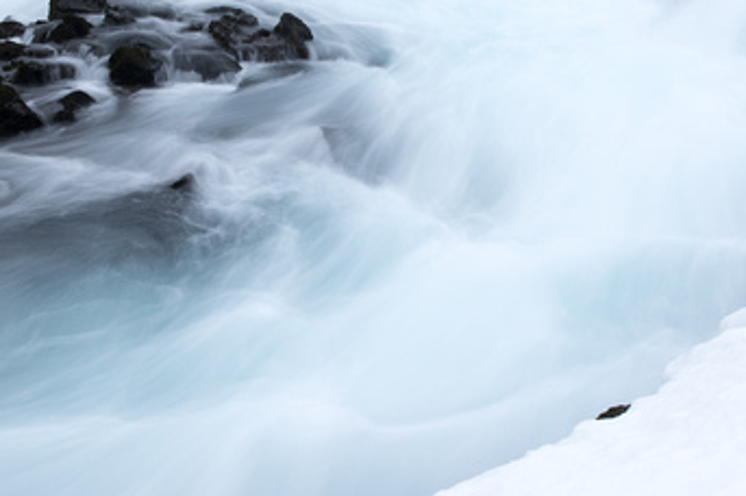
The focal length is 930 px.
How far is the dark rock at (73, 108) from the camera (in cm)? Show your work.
Endpoints: (53, 122), (86, 92)
Real size ≈ 36.8 cm
Size in pixels = √((86 − 53)² + (122 − 92)²) = 45 px
Distance from the camera = focal length × real size / size in pixels = 930 × 36.8 / 45 = 760.5 cm
